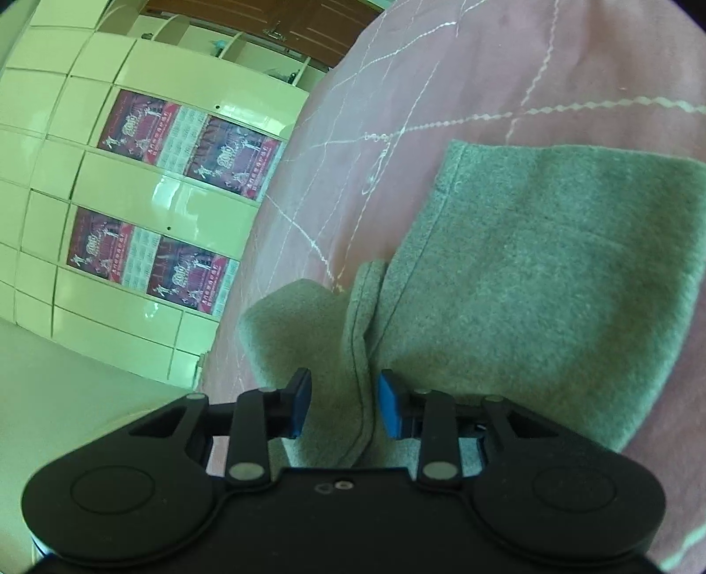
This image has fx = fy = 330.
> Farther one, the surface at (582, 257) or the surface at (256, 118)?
the surface at (256, 118)
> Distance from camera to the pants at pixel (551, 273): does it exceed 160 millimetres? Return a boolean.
false
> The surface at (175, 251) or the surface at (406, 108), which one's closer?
the surface at (406, 108)
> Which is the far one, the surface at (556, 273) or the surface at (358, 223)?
the surface at (358, 223)
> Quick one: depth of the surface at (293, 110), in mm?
1711 millimetres
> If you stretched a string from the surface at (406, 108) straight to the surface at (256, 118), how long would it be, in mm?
1757 millimetres
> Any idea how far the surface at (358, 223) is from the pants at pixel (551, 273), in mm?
198 millimetres
